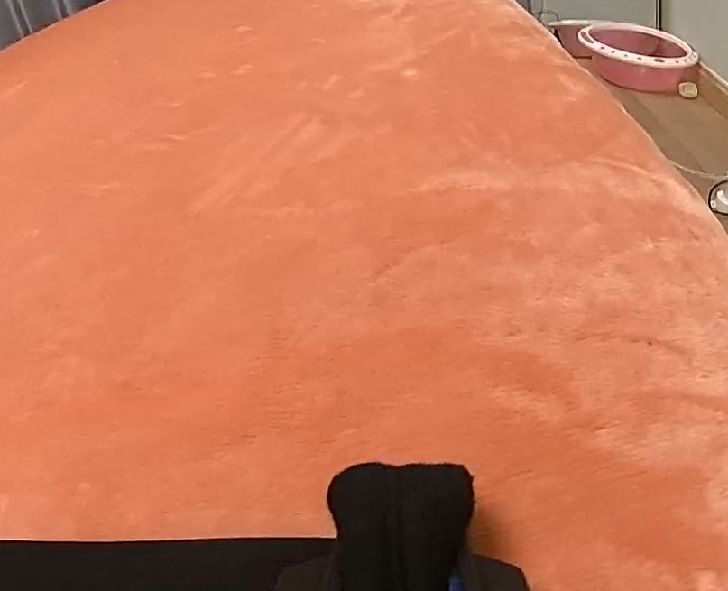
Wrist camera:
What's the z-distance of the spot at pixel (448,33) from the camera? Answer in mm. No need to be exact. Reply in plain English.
It's 343 mm away.
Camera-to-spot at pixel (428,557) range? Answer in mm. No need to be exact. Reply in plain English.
Around 97 mm.
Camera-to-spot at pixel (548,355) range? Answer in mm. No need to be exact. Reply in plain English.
Depth: 145 mm.
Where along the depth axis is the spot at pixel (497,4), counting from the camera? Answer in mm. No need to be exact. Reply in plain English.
The depth is 402 mm.
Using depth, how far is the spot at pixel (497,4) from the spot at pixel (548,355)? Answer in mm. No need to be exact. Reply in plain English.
Approximately 369 mm.
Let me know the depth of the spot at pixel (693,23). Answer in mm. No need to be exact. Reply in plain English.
Looks like 1198 mm.
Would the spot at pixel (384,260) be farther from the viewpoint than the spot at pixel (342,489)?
Yes
